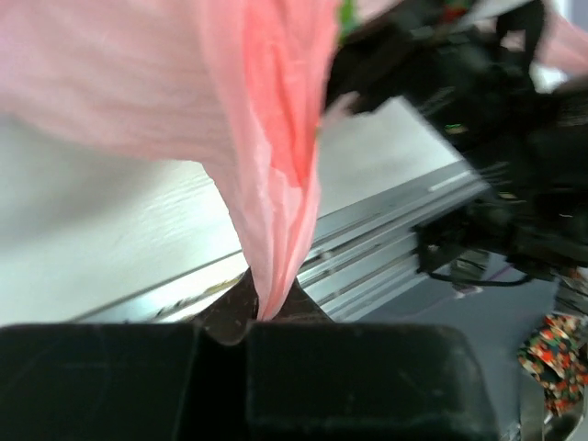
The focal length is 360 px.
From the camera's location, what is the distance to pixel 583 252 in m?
0.228

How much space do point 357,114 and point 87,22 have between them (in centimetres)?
17.8

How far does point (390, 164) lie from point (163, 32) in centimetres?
26.2

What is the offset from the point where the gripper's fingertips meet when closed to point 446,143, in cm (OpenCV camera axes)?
(10.5, -6.7, 7.6)

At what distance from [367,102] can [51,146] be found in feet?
0.697

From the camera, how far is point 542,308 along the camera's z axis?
0.646m

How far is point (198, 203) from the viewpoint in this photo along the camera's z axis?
0.302 m

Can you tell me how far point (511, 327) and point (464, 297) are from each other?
166 mm

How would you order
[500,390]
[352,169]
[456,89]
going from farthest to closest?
[500,390]
[352,169]
[456,89]

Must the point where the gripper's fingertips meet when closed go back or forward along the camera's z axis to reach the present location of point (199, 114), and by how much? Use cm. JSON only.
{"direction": "forward", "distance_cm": 8.2}

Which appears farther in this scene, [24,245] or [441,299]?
[441,299]

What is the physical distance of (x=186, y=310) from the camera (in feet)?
1.049

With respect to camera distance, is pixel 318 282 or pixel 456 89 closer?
pixel 456 89

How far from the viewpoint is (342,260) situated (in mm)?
397

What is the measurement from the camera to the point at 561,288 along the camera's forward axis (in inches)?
26.02

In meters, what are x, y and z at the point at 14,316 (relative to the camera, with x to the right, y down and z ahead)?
(-0.194, 0.066, 0.254)

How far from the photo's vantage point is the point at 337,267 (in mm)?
396

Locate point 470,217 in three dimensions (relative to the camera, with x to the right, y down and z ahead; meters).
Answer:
(0.238, -0.009, 0.464)

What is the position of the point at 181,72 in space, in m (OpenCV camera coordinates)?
(-0.067, -0.096, 0.227)

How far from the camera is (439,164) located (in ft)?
1.432

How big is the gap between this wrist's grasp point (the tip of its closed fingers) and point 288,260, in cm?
4.2

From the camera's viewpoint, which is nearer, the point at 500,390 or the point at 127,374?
the point at 127,374

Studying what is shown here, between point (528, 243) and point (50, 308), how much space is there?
448mm

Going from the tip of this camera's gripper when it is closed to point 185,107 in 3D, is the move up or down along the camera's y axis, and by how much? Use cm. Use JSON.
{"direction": "up", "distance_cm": 9.2}

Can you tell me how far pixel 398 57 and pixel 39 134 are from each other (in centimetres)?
23.0

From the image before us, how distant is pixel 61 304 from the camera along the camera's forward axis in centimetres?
26.7

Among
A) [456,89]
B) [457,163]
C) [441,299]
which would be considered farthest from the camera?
[441,299]
